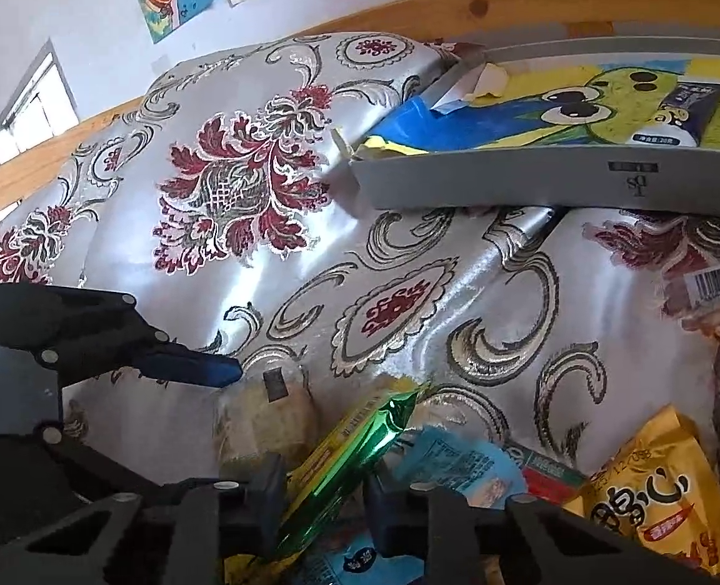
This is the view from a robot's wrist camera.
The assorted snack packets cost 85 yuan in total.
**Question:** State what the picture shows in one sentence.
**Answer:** The picture shows a black gripper near colourful snack packets on a patterned silver fabric, with a grey box in the background.

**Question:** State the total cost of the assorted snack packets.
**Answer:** The snack packets cost 85 yuan in total.

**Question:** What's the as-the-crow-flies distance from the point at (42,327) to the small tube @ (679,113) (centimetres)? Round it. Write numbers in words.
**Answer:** thirty-five centimetres

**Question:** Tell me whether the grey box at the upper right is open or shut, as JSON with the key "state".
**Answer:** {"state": "open"}

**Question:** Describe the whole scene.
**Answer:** Several colourful snack packets lie on a shiny silver fabric with red floral and scroll patterns, with black gripper parts reaching in from the left and bottom. A grey box holding colourful items, including a small tube, sits at the upper right. Wood trim and a pale wall are visible behind the fabric.

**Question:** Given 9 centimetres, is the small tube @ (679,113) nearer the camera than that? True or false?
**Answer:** false

